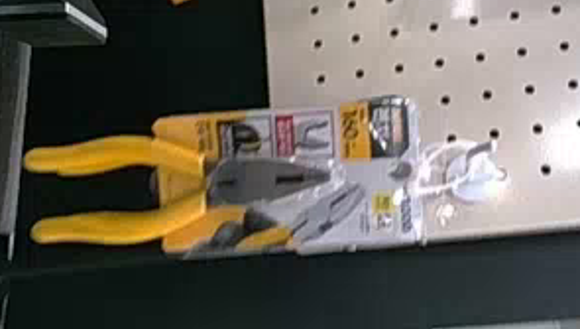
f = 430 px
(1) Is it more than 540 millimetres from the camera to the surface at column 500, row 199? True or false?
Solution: false
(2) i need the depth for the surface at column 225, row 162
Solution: Roughly 216 millimetres.
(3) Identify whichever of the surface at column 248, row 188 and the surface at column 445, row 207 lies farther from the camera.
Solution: The more distant is the surface at column 445, row 207.
